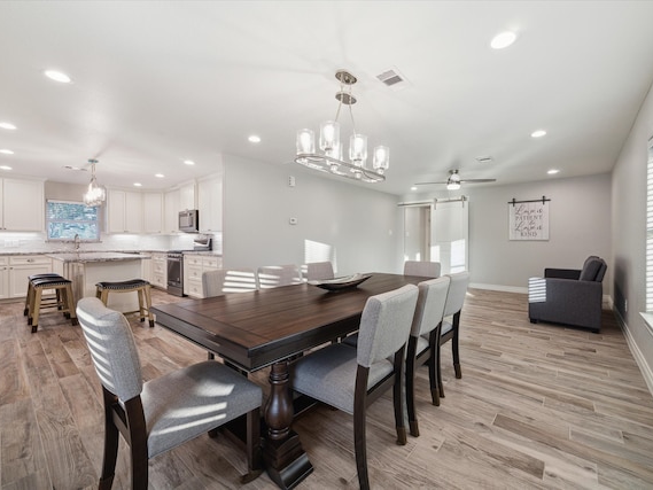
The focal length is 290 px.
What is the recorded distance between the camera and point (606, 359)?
8.97ft

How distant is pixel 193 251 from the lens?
6.06m

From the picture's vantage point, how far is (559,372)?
8.22 feet

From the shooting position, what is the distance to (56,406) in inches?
81.5

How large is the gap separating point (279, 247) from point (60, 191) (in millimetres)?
5119

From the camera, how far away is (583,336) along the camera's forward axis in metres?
3.39

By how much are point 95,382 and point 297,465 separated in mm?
1951

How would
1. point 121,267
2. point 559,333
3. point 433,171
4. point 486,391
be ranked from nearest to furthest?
point 486,391, point 559,333, point 121,267, point 433,171

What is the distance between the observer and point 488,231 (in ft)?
21.0

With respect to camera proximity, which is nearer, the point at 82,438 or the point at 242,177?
the point at 82,438

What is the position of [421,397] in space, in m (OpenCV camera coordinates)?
(0.72, 1.14, 2.16)

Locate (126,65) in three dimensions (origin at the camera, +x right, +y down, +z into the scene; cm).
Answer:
(-141, -127, 210)

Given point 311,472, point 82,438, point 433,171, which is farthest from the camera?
point 433,171

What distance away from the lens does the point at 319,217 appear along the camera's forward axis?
5.50 m

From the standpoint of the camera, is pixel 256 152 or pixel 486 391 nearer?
pixel 486 391

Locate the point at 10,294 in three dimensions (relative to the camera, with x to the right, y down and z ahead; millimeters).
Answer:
(-5511, 862, 5265)

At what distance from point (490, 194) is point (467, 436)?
590 centimetres

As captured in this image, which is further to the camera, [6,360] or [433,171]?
[433,171]

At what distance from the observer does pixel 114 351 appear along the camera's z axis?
108 cm

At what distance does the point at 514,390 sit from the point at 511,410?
30 cm

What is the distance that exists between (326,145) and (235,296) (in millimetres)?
1273

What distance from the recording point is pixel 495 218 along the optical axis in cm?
631

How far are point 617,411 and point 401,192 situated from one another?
586cm
